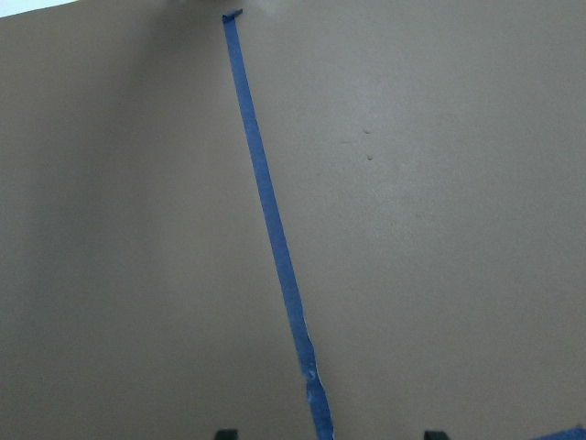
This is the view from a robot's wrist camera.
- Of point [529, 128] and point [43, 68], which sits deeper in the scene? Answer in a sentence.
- Comparing point [529, 128] with point [43, 68], the object at greater depth is point [43, 68].
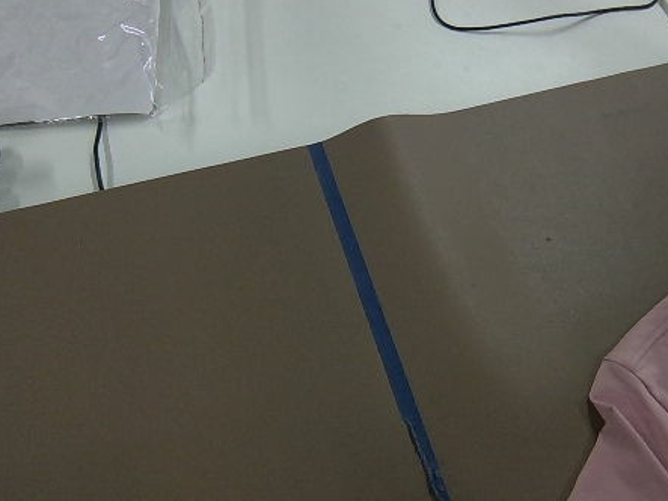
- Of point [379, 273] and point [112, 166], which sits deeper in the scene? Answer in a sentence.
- Comparing point [379, 273] with point [112, 166], the object at greater depth is point [112, 166].
